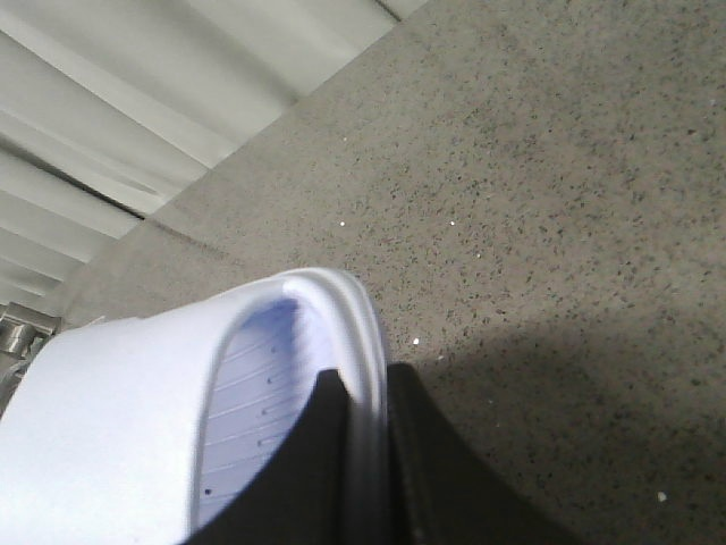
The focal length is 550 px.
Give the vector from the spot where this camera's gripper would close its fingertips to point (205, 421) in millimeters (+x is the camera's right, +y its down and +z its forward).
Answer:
(-38, 5, 12)

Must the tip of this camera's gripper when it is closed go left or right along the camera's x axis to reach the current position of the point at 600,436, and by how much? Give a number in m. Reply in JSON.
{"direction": "right", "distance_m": 0.094}

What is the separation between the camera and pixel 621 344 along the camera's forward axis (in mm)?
238

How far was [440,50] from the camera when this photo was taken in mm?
461

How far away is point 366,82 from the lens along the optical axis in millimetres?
539

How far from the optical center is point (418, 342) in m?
0.328

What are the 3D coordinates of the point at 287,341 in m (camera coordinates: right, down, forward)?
(-0.023, 0.023, 0.161)

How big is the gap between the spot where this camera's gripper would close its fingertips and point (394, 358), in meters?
0.229

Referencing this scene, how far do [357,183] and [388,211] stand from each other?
0.065 m

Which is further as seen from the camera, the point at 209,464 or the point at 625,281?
the point at 625,281

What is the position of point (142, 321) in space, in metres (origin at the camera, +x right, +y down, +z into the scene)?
(-0.067, 0.018, 0.166)

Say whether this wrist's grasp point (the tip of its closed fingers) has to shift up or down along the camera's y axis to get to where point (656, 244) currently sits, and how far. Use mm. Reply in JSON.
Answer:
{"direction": "up", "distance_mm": 39}

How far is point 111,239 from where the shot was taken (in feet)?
3.331

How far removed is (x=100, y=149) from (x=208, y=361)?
0.735 meters

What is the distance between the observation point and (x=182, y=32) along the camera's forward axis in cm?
60.9

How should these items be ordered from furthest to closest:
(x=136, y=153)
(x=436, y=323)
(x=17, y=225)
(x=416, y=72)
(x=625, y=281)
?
(x=17, y=225) → (x=136, y=153) → (x=416, y=72) → (x=436, y=323) → (x=625, y=281)

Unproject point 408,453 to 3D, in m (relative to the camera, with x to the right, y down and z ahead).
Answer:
(0.006, 0.028, 0.082)

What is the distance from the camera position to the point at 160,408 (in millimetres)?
135

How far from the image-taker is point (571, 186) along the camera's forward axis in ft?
0.972

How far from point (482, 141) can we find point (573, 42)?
0.079m

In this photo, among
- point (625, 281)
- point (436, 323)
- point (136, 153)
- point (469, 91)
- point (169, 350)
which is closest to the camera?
point (169, 350)

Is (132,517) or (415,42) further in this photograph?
(415,42)

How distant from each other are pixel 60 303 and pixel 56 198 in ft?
1.005

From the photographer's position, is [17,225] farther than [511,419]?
Yes

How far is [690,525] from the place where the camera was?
0.626 ft

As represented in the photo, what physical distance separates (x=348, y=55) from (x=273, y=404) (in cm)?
50.0

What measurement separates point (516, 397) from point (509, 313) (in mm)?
45
